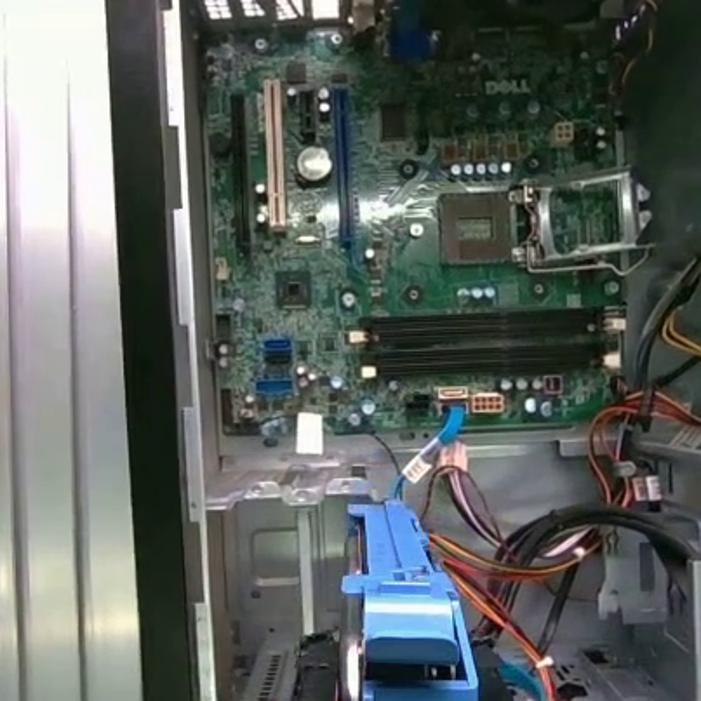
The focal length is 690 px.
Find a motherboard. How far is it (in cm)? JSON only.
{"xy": [418, 202], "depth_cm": 40.7}
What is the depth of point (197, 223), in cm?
38.4
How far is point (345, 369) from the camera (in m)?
0.409
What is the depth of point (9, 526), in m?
0.434
